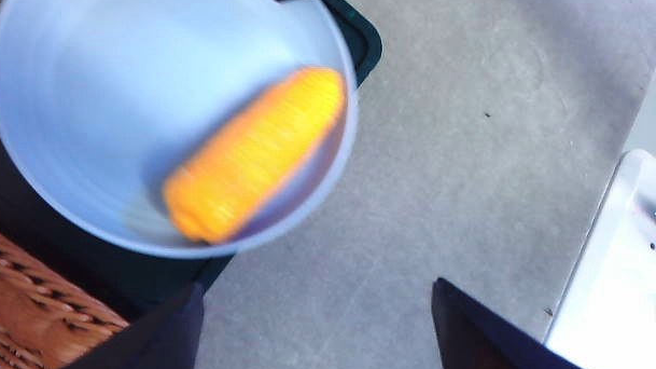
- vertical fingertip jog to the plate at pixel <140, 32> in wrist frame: Up 4.7 cm
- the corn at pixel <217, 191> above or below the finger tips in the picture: Above
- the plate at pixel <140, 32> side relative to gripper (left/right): Left
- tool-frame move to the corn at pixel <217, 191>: Left 5.8 cm, down 3.1 cm, forward 14.4 cm
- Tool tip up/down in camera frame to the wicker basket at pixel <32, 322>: Down
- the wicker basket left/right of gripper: Left
